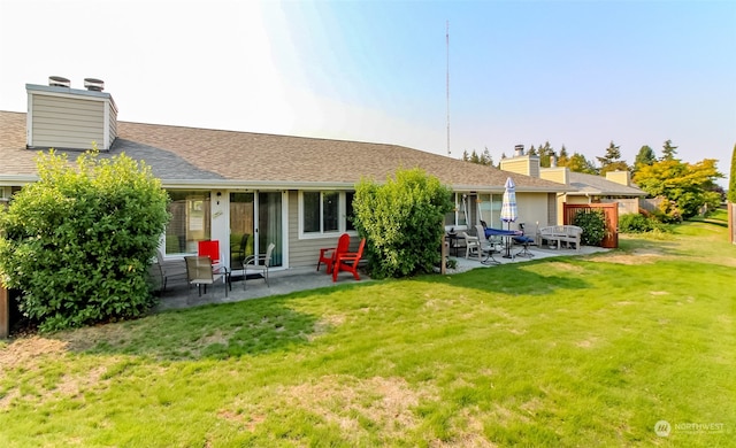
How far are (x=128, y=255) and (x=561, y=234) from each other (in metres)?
13.7

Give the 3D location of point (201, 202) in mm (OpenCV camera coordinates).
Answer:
(-3923, -502, 7957)

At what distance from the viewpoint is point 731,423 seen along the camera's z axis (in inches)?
112

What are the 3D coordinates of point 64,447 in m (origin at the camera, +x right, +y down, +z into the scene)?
(-2.27, 1.68, 2.53)

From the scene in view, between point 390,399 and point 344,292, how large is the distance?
390cm

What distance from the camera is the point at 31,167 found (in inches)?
261

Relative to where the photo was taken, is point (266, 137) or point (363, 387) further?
point (266, 137)

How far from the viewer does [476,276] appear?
855 centimetres

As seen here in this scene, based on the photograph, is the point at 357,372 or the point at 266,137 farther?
the point at 266,137

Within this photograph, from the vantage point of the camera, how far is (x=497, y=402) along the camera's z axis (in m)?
3.13

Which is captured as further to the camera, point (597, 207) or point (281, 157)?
point (597, 207)

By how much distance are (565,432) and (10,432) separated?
14.6 ft

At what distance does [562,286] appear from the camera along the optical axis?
24.8 ft

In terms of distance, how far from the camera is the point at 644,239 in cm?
1686

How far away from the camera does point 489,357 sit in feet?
13.2

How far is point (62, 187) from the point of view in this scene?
508 centimetres

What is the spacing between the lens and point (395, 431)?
2.74m

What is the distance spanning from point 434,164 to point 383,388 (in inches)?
447

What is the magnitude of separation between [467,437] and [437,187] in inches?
247

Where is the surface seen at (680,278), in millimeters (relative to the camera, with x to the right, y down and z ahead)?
(7656, 1339, 8266)

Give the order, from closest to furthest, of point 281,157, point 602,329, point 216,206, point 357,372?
point 357,372
point 602,329
point 216,206
point 281,157

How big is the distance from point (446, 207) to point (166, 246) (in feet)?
21.7

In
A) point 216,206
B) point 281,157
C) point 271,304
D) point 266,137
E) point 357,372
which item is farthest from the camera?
point 266,137
